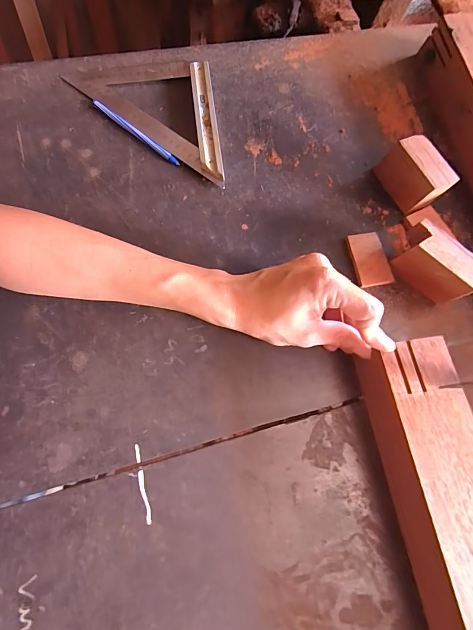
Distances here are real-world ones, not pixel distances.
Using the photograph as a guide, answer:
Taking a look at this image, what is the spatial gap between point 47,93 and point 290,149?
0.313m

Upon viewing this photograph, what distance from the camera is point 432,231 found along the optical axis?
0.345 meters

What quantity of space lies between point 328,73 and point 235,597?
55.3 cm

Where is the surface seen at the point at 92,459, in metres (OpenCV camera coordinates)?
(-0.127, 0.119, 0.323)

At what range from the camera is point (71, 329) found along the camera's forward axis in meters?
0.338

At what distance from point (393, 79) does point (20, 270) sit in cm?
50.5

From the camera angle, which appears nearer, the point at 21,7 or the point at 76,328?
the point at 76,328

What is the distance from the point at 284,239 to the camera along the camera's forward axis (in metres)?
0.385

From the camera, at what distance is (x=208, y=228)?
0.375 metres

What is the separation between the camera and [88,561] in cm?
30.9

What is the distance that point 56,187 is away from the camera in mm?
354

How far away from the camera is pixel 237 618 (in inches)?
12.56

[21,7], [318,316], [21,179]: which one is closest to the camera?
[318,316]

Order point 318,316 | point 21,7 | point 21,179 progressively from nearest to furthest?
1. point 318,316
2. point 21,179
3. point 21,7

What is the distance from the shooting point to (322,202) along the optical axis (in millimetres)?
398

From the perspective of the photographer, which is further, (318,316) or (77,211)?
(77,211)

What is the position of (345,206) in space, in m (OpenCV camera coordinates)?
(0.119, -0.127, 0.401)

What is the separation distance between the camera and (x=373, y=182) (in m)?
0.410

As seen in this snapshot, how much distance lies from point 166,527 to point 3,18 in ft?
4.537

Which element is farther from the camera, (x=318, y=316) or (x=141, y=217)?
(x=141, y=217)

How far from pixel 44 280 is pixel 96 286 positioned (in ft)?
0.145

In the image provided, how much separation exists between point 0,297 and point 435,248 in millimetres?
414

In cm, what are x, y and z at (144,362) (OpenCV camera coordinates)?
(-8.9, 3.9, 34.2)
